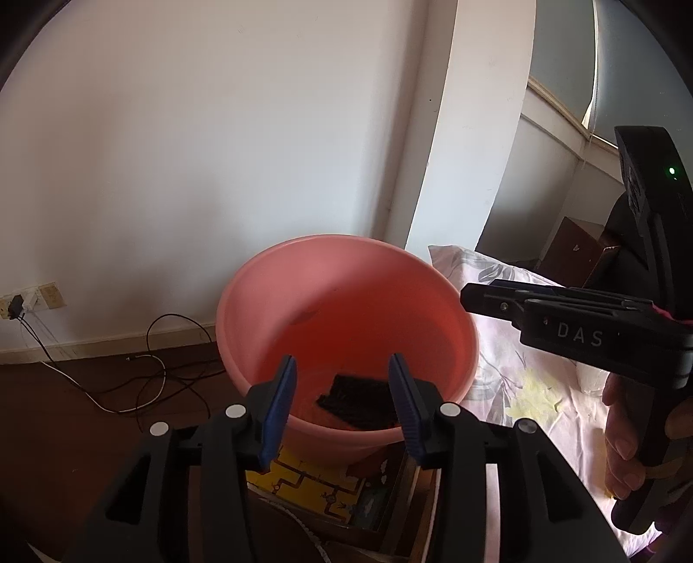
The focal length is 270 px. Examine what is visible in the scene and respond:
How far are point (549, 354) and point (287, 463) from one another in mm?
371

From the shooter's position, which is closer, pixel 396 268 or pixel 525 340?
pixel 525 340

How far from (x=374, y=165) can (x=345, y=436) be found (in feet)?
1.952

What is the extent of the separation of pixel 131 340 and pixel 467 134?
41.88 inches

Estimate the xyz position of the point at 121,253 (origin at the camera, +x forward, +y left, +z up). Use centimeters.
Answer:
(47.0, 54.1, 9.7)

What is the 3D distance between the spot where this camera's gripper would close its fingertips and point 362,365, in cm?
26.6

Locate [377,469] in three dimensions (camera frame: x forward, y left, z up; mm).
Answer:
(315, -45, -247)

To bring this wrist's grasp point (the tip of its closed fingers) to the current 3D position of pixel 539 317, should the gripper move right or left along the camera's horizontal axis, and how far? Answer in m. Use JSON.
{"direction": "right", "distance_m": 0.074}

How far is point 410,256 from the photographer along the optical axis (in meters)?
0.284

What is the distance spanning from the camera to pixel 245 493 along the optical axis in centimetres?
4.9

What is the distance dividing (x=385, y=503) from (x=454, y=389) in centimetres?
23.7

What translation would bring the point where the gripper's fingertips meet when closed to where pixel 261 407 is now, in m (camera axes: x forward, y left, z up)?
(-0.048, 0.028, -0.004)

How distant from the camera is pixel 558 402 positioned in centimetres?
19.9

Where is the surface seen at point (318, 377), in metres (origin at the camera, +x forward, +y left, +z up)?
(0.383, 0.039, -0.124)

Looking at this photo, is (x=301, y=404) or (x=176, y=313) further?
(x=176, y=313)

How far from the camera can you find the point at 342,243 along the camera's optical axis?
0.970 feet

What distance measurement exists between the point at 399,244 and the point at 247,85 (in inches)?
20.34

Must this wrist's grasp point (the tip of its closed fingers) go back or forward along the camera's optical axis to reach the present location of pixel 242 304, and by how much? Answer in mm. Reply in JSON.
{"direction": "forward", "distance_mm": 101}

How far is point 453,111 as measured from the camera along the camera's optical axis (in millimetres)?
424

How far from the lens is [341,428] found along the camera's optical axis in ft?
0.961

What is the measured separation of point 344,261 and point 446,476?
0.888 ft

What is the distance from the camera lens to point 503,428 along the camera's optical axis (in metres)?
0.072

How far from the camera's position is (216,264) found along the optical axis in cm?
60.8

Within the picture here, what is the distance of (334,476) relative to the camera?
0.303 meters

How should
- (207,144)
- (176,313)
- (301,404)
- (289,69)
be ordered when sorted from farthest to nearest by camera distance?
(176,313)
(207,144)
(289,69)
(301,404)

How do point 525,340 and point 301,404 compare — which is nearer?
point 525,340

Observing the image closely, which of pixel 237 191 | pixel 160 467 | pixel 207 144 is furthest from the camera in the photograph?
pixel 237 191
